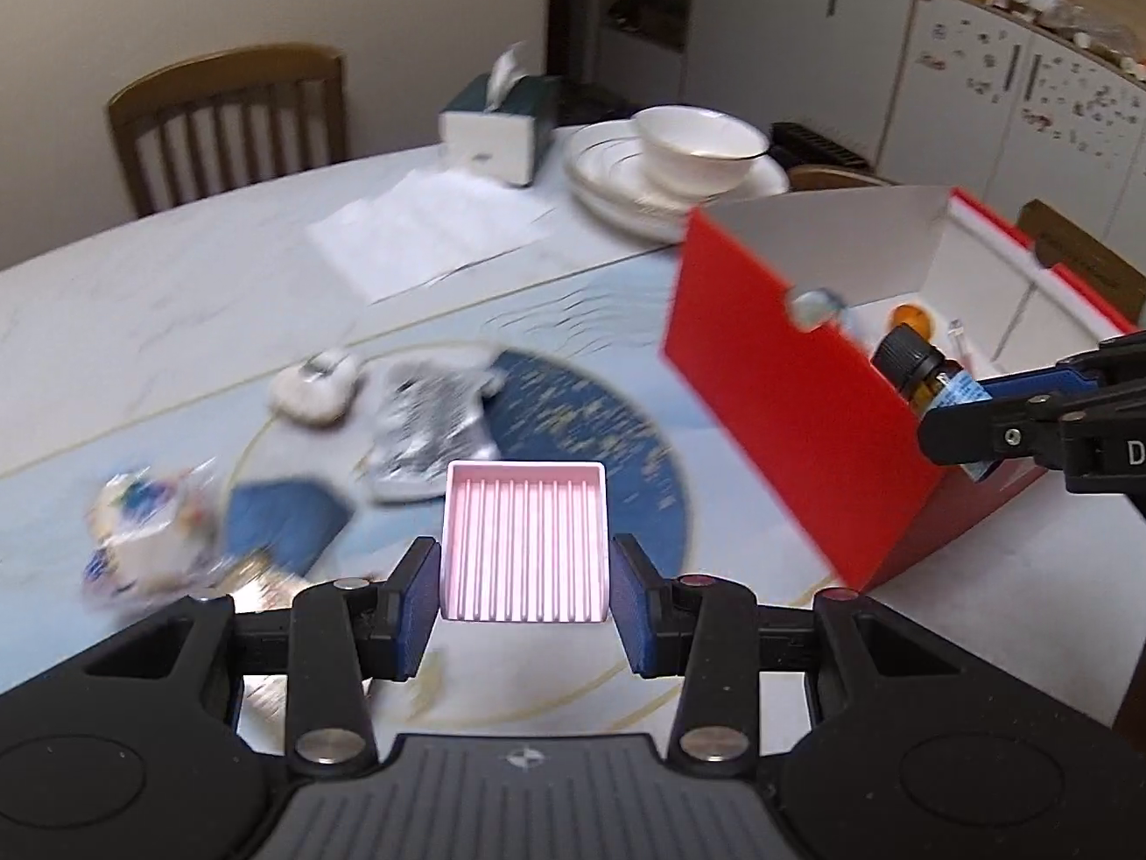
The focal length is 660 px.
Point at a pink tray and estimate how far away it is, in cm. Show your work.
Position in the image: (523, 529)
Edge pixels: (524, 462), (524, 622)
Span in the image = 622 - 462 = 160 px
Real span ~ 4.1 cm
Depth = focal length * real span / span in the image = 660 * 4.1 / 160 = 16.9 cm
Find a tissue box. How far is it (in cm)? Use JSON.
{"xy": [503, 145], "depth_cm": 58.0}
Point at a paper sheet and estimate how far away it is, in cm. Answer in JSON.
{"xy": [435, 224], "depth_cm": 54.4}
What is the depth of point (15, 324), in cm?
44.5
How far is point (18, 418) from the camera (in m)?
0.37
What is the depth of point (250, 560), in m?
0.26
